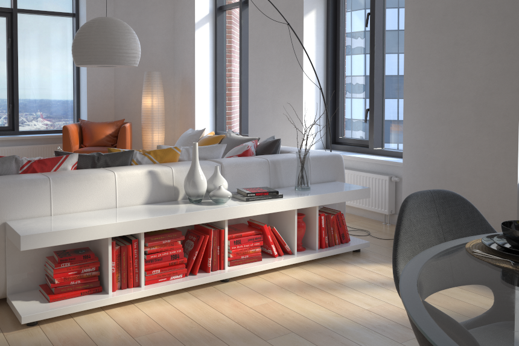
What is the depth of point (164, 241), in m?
3.329
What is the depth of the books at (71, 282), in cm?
309.6
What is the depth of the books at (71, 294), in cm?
309.5
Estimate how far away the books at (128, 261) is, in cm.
321.9
